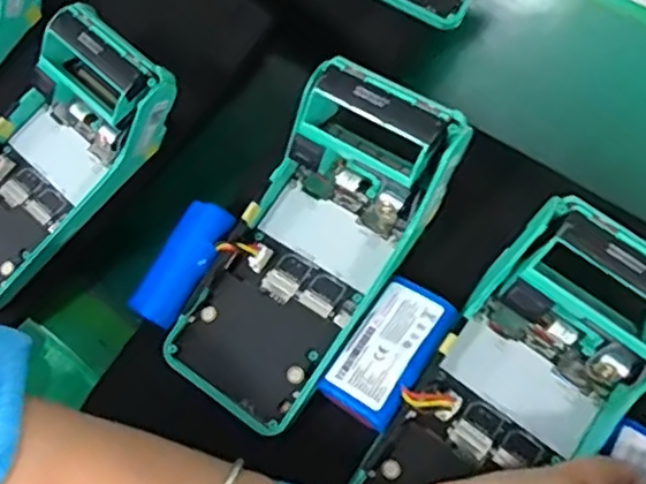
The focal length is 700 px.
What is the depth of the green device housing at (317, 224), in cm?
34.2
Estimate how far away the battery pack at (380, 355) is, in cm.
32.2
